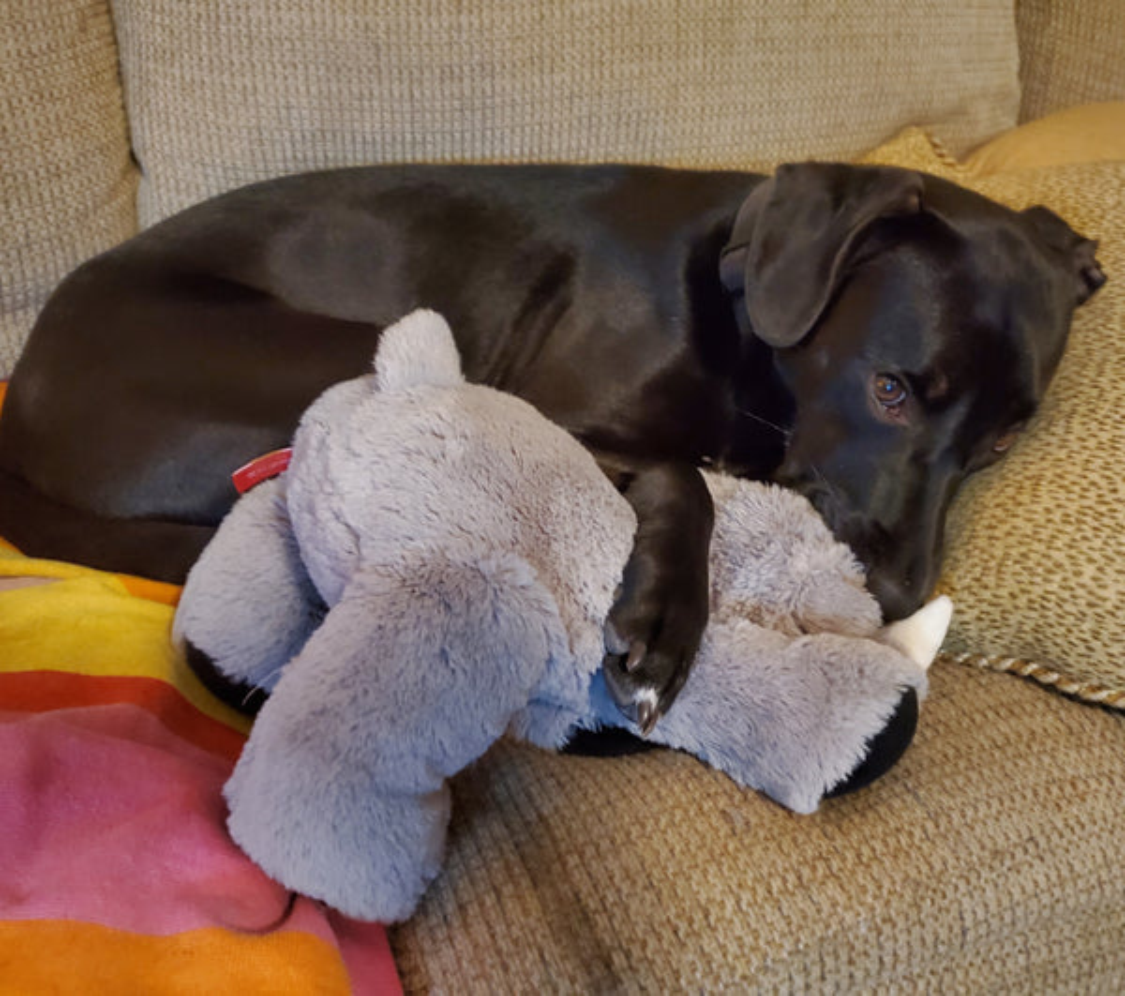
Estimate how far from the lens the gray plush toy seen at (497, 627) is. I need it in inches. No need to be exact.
~28 in
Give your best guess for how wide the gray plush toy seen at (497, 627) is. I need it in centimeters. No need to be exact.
~29 cm
